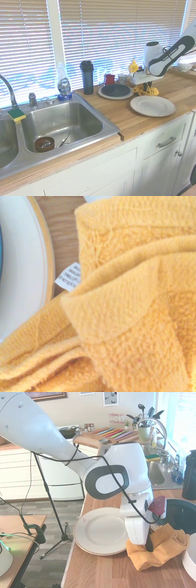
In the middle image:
<question>What is the distance between the camera and pixel (9, 318)? (in millimeters) Just the number.</question>
<answer>162</answer>
<question>What is the distance between the camera and pixel (69, 205)? (in millimeters) Just the number.</question>
<answer>192</answer>
<question>What is the distance between the camera and the cream plate seen at (22, 277)? (in millimeters) Just the number.</question>
<answer>169</answer>
<question>What is the distance between the camera and pixel (2, 289)? (in millimeters) Just the number.</question>
<answer>167</answer>
<question>What is the distance between the camera and pixel (40, 250)? (in millimeters) Just the number.</question>
<answer>173</answer>
<question>What is the distance between the camera and pixel (49, 214)? (in millimeters) Just the number.</question>
<answer>188</answer>
<question>Tell me how far it is between pixel (69, 205) and the cream plate seen at (22, 277). (in millimeters) Just the number.</question>
<answer>69</answer>
